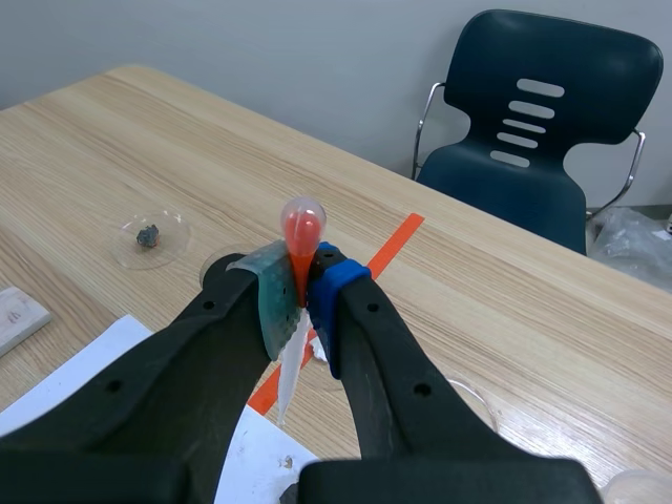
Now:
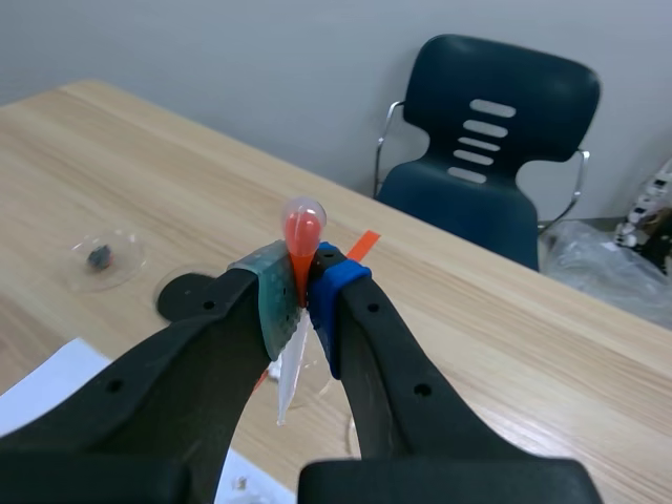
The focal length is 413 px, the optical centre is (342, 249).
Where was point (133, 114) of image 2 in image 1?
[177, 97]
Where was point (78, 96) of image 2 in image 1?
[124, 80]
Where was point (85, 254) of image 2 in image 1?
[134, 233]
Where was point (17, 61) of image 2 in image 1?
[67, 48]
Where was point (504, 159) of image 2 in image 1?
[550, 141]
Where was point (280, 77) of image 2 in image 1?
[319, 59]
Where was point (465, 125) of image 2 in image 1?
[510, 106]
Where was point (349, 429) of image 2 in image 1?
hidden
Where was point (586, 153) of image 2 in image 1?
[643, 135]
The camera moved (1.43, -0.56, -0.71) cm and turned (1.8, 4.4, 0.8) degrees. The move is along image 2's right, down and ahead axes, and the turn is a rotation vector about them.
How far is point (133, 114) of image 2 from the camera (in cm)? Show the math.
Same point in image 1: (177, 97)
Lens distortion: small
Corrected for the turn = (177, 97) rotated by (-1.8, -4.4, -0.8) degrees = (139, 109)
Parallax in x = 139 − 133 = 6 px, too small to triangulate
Depth ≈ 70.9 cm
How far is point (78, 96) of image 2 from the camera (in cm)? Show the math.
Same point in image 1: (124, 80)
Lens distortion: small
Corrected for the turn = (124, 80) rotated by (-1.8, -4.4, -0.8) degrees = (82, 91)
Parallax in y = 91 − 96 = -5 px, too small to triangulate
Depth ≈ 73.4 cm
